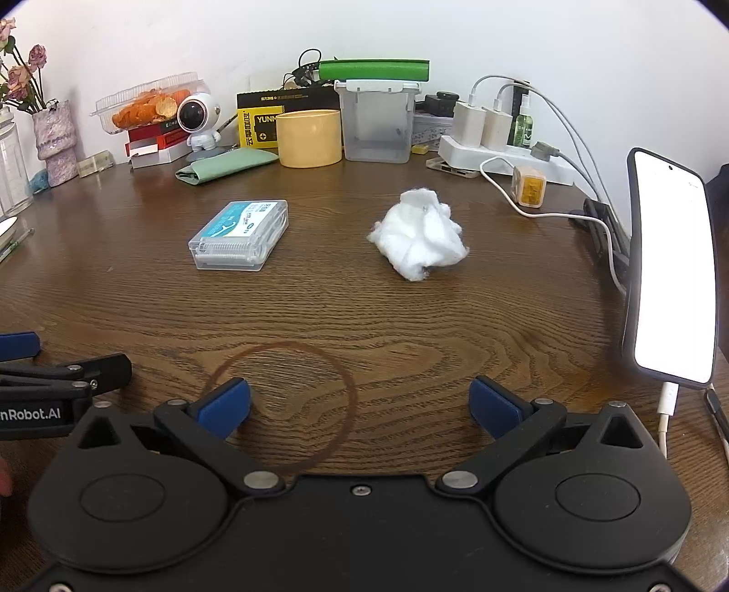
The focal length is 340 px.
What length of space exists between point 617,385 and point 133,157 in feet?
2.729

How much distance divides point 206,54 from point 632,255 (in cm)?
77.9

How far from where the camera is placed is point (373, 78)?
400 millimetres

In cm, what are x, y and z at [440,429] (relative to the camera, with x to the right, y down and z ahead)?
(3.6, 5.9, 14.1)

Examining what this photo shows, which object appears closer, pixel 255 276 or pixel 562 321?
pixel 562 321

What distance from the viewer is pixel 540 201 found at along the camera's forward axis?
0.339m

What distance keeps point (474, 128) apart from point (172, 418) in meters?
0.454

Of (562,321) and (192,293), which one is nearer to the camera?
(562,321)

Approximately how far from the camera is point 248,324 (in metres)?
0.198

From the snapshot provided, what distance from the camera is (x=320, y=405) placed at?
5.99 inches

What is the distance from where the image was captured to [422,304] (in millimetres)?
212

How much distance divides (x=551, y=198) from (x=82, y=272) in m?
0.552

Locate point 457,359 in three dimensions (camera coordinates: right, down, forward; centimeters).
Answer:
(5.2, 3.4, 17.4)

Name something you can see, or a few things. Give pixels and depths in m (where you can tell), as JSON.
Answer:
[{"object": "crumpled white wipe", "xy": [417, 239], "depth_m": 0.226}, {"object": "lit phone", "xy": [672, 273]}]

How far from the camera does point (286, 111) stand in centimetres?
52.1

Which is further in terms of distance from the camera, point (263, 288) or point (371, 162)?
point (371, 162)

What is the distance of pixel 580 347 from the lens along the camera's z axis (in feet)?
0.578

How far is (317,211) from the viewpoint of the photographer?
33.2 cm
